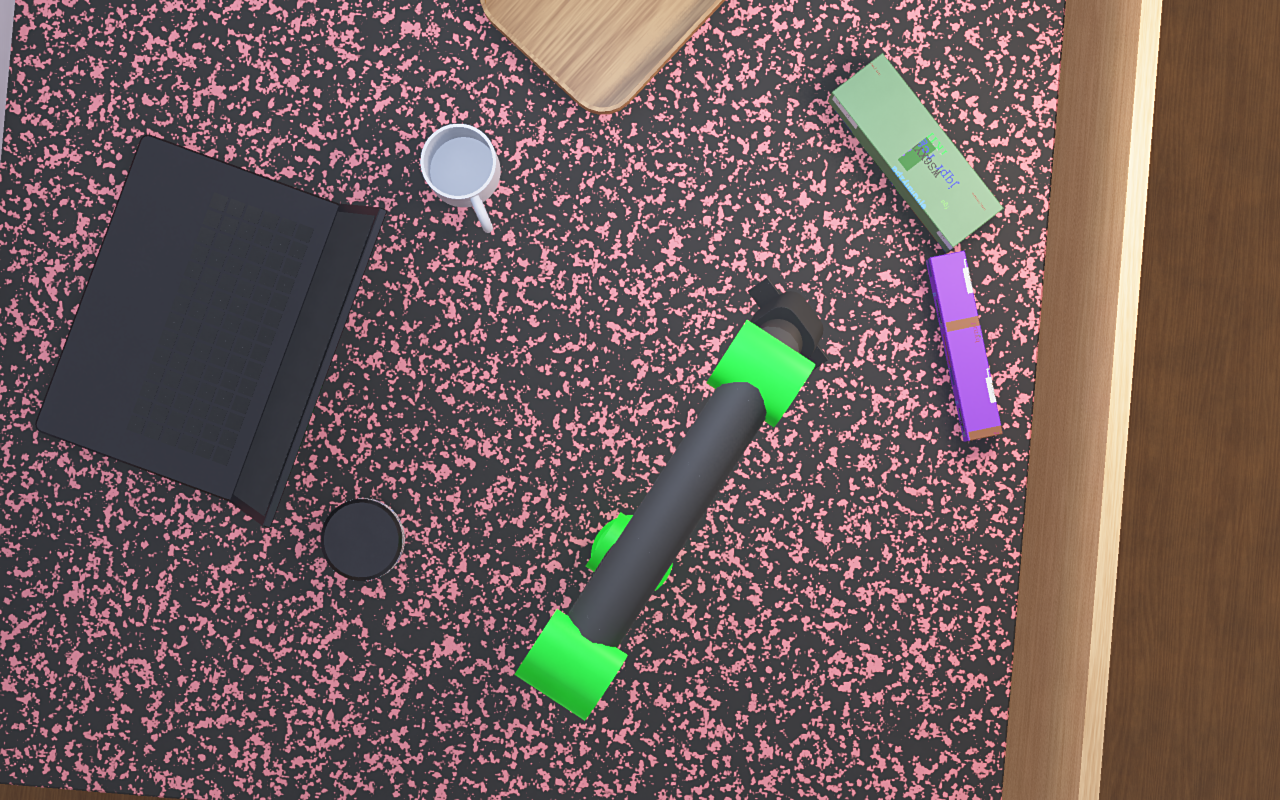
I'm checking: the box at 914,153 further than 4 metres from the camera? (Y/N)
N
I'm checking: pixel 917,207 further than 6 metres from the camera? (Y/N)
N
I'm checking: the can at 362,539 further than 5 metres from the camera? (Y/N)
N
I'm checking: the laptop at 209,325 further than 5 metres from the camera? (Y/N)
N
